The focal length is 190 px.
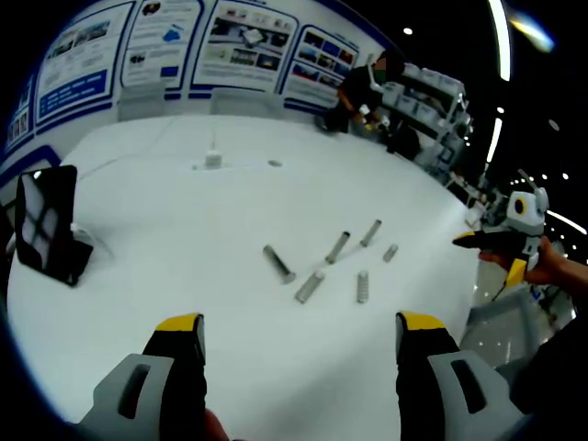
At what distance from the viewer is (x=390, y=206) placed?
0.529 metres

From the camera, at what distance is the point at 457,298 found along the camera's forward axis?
1.008ft

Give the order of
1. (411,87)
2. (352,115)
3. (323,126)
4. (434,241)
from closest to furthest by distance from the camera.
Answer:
(434,241), (323,126), (352,115), (411,87)

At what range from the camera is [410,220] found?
19.86 inches

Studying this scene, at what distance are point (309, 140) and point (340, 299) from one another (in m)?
0.741

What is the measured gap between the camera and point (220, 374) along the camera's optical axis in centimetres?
13.3

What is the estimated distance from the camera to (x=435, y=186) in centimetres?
115.3

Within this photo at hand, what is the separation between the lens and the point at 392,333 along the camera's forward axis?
21.6cm

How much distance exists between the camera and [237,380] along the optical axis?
5.24 inches

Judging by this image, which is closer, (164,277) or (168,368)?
(168,368)

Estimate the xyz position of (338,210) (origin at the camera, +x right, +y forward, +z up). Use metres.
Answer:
(0.088, 0.412, 0.031)

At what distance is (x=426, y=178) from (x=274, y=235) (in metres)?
1.439

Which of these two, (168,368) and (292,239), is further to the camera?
(292,239)

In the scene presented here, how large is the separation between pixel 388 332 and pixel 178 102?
7.139ft

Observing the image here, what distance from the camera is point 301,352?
0.575 feet

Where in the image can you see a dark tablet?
(46, 223)

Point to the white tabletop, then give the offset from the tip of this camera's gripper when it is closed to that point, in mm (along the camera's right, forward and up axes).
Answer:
(185, 211), offset (-182, 159, 80)

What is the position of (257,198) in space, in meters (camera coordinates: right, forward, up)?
(-0.074, 0.357, 0.049)

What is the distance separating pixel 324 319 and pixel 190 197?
0.288 meters
